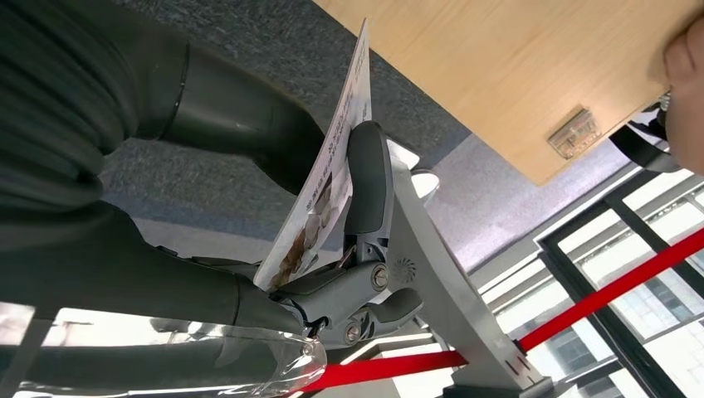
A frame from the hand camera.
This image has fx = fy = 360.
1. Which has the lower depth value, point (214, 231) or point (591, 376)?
point (214, 231)
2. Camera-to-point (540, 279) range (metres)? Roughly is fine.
3.2
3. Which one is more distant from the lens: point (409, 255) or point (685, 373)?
point (685, 373)
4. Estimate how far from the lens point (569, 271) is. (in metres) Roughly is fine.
3.0
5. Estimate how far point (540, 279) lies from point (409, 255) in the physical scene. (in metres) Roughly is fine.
2.5
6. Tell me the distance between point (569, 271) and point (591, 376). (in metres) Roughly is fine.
0.8
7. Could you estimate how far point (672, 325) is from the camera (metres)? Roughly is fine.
2.5
